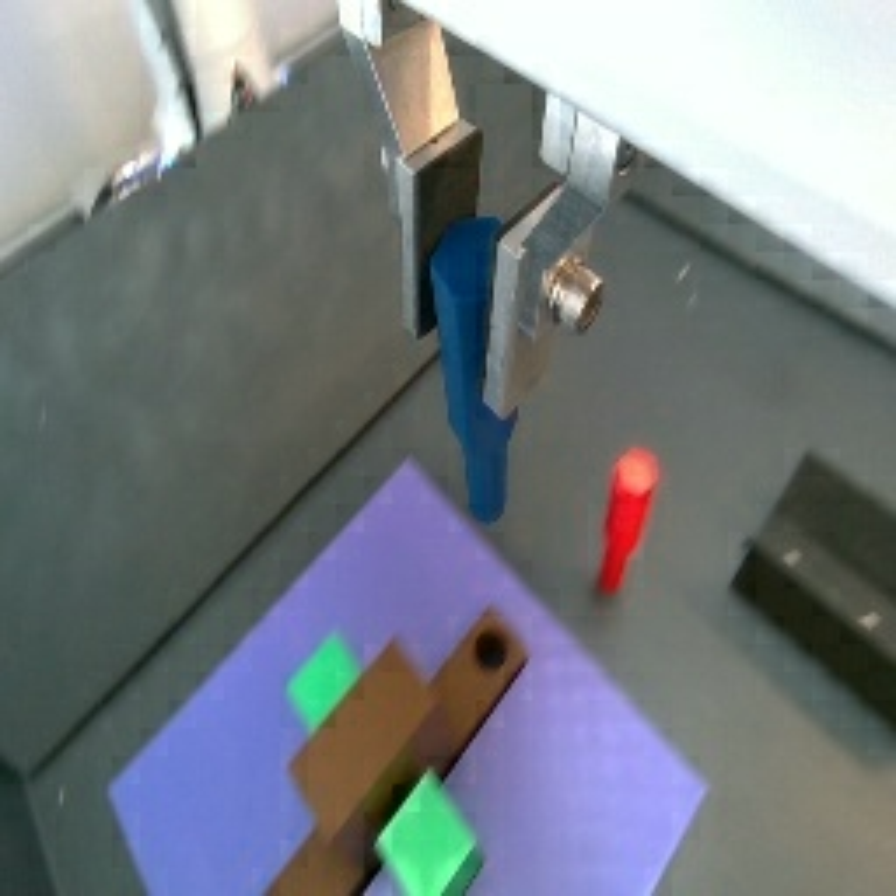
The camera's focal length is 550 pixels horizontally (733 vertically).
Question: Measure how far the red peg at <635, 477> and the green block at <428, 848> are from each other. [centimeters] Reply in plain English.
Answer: Roughly 18.0 cm.

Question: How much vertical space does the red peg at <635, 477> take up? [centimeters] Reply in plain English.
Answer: I'd say 10.1 cm.

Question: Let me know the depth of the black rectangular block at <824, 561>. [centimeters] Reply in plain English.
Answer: It's roughly 37.2 cm from the lens.

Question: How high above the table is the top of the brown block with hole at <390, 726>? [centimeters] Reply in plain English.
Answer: Its top is 13.4 cm up.

